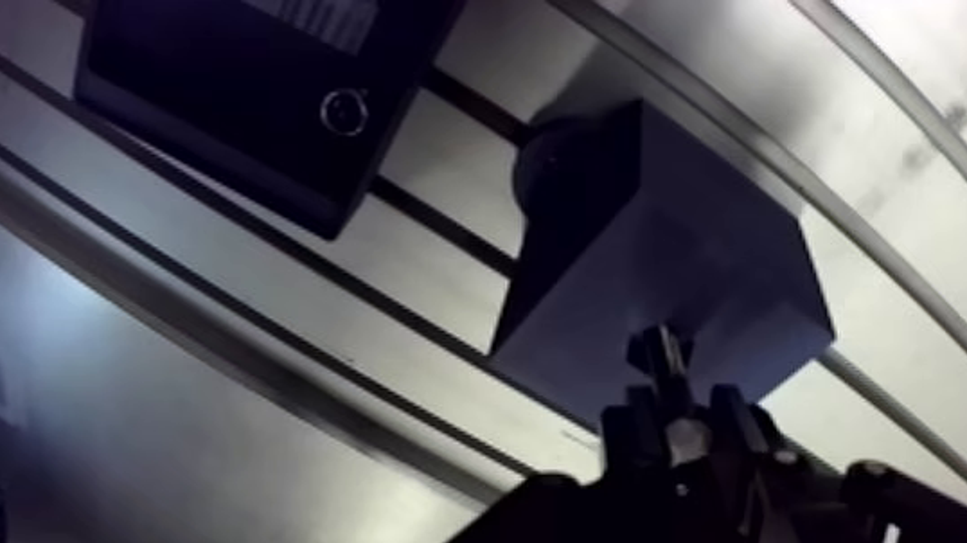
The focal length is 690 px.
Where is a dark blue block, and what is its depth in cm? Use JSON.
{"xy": [664, 245], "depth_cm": 17.7}
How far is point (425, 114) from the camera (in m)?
0.232
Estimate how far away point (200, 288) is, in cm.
29.7
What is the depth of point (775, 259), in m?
0.197
